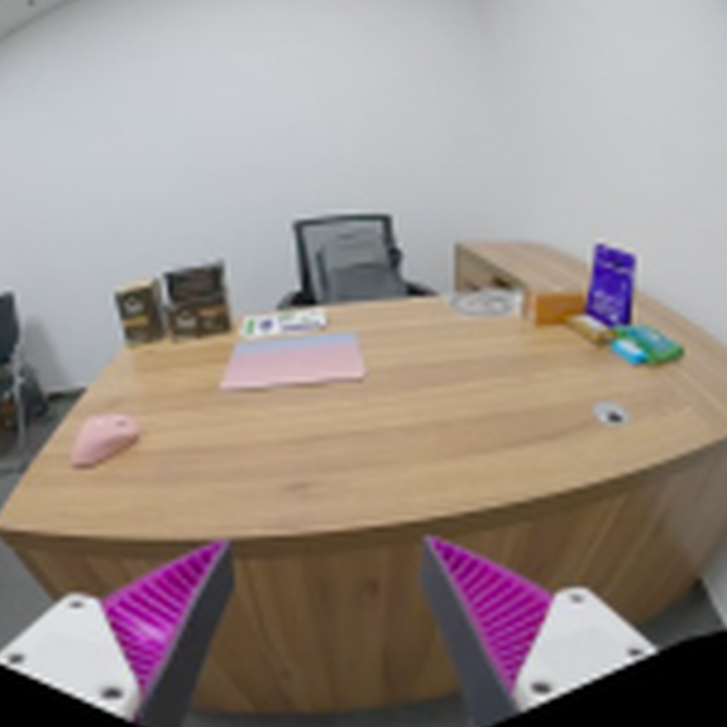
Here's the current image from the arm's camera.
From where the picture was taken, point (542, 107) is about 59.5 inches away.
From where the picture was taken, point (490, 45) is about 68.5 inches away.
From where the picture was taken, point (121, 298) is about 34.8 inches away.
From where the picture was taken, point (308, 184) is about 77.8 inches away.
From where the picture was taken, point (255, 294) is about 85.4 inches away.
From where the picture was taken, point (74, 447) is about 20.8 inches away.
